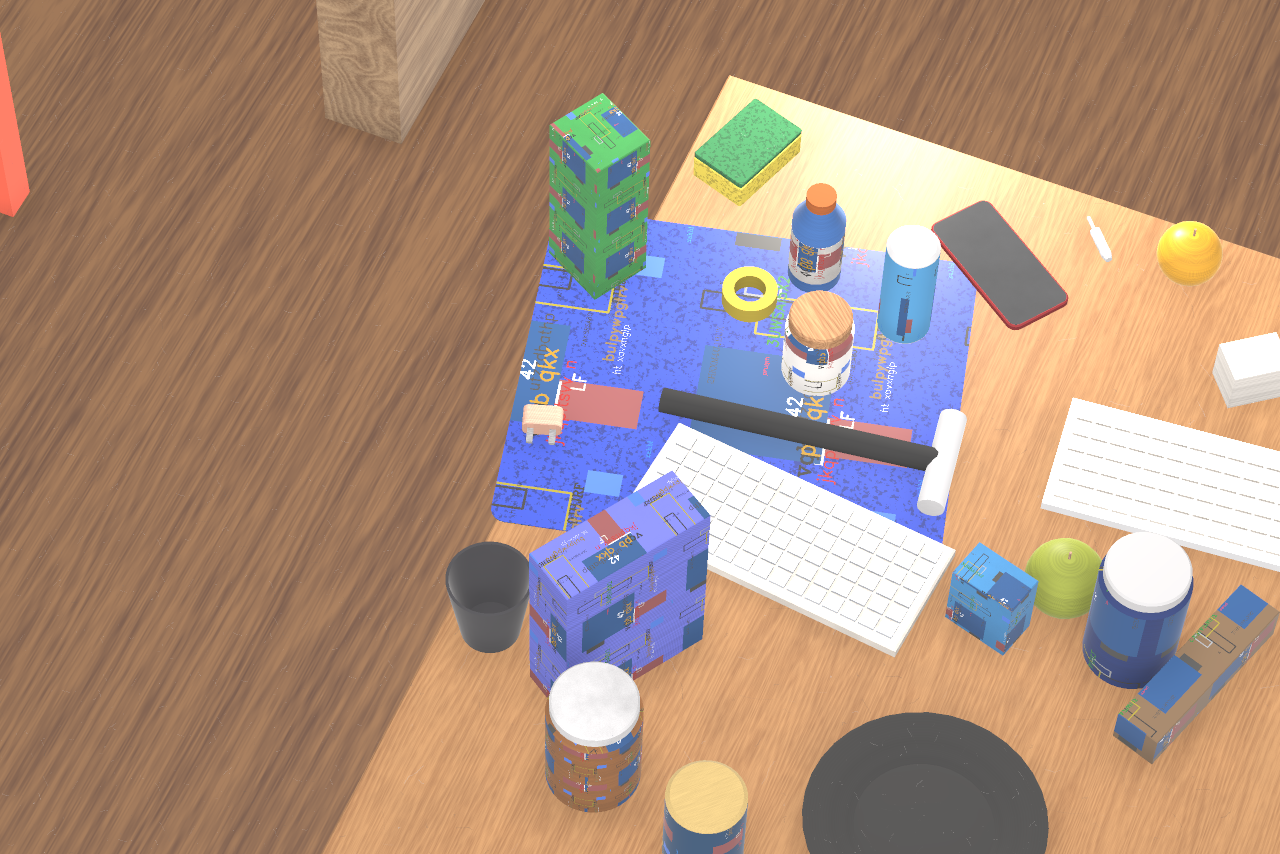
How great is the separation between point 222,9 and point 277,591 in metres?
0.94

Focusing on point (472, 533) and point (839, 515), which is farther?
point (472, 533)

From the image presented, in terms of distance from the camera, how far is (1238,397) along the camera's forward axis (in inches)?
145.23

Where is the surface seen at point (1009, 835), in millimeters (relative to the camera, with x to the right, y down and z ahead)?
(337, 373, 3417)

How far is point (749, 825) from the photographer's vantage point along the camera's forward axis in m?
3.43

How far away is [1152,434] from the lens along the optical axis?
366.4 centimetres

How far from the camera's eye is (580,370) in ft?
12.17

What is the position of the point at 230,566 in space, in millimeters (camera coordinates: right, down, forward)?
(-501, 171, 4580)

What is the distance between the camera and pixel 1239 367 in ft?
12.04

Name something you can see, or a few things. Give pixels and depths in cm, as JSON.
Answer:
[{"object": "box", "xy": [991, 598], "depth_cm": 347.6}, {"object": "bottle", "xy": [817, 240], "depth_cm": 369.5}]

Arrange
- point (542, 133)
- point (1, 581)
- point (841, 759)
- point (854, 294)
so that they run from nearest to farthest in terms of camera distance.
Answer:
1. point (841, 759)
2. point (854, 294)
3. point (1, 581)
4. point (542, 133)

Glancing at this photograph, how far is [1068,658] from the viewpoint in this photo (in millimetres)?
3534

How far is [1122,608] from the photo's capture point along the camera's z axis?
341.1 centimetres

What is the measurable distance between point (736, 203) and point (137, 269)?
125.2 centimetres

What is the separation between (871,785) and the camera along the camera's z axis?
3449 mm

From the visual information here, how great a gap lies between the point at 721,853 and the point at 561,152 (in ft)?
2.38

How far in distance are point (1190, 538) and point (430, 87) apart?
1.71 metres

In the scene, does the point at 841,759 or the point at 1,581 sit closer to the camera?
the point at 841,759
